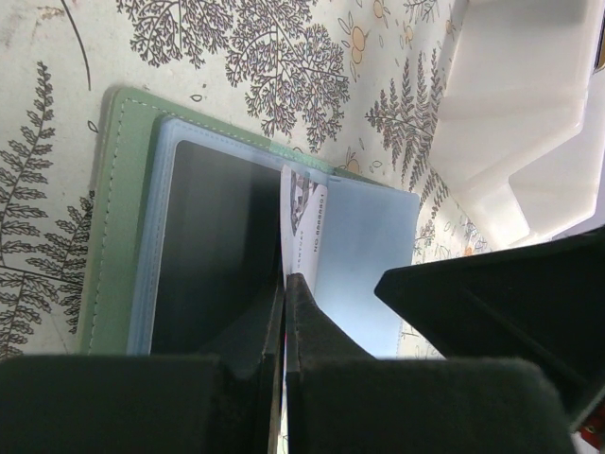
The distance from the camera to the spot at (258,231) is 5 in.
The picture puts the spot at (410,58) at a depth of 9 in.
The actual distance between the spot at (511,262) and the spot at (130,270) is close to 5 in.
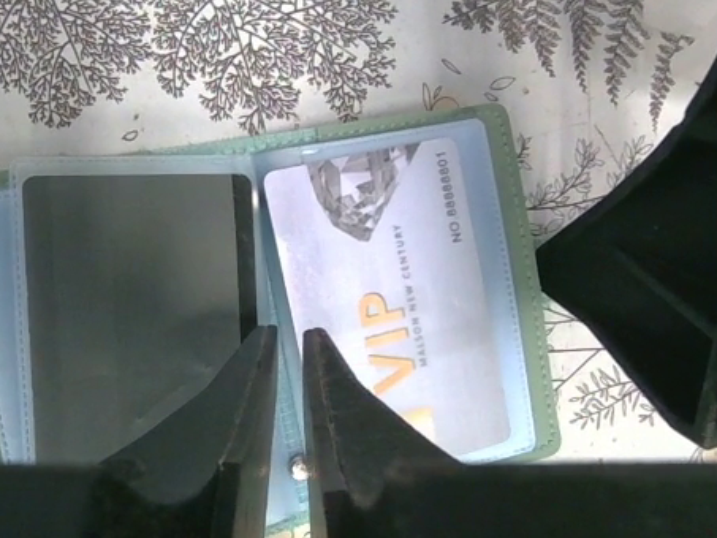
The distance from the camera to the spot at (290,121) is 7 in.
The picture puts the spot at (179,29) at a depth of 7 in.
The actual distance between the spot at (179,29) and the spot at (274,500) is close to 5 in.
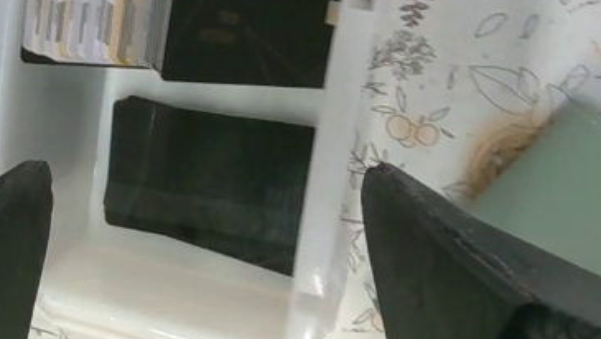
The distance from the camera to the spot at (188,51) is 8 in.
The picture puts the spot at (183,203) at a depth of 11 in.
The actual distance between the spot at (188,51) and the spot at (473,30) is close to 4 in.
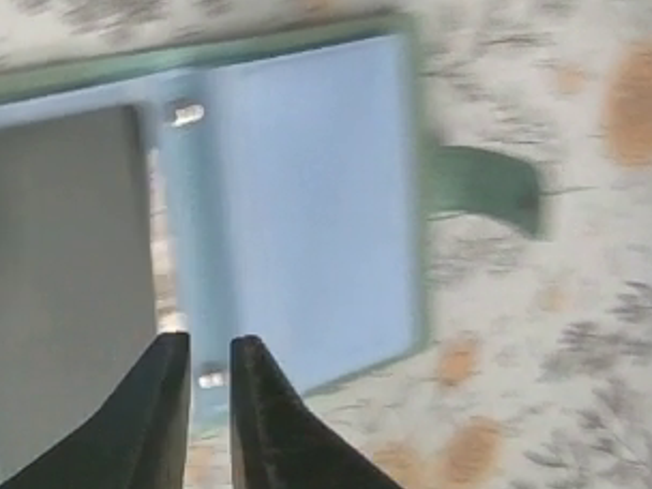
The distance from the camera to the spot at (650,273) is 15 in.
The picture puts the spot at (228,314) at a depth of 10 in.
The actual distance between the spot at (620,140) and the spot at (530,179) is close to 4 in.
